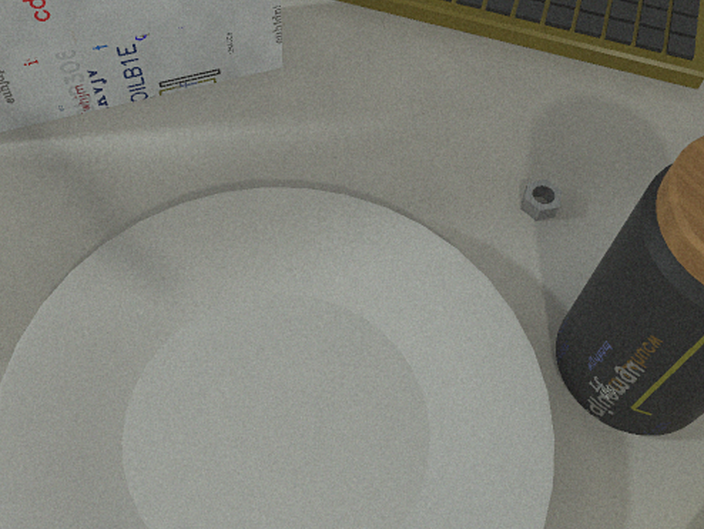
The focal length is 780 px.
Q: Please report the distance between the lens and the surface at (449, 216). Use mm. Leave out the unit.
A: 429
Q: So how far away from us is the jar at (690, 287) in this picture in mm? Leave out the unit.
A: 272
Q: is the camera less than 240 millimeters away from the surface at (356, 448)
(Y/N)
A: N
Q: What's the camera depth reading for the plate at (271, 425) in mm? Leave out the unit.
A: 358
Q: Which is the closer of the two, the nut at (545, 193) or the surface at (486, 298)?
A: surface at (486, 298)
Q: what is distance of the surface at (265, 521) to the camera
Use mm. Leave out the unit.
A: 336
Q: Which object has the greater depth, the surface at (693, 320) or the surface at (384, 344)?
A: surface at (384, 344)
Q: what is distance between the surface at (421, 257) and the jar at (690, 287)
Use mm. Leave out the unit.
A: 147
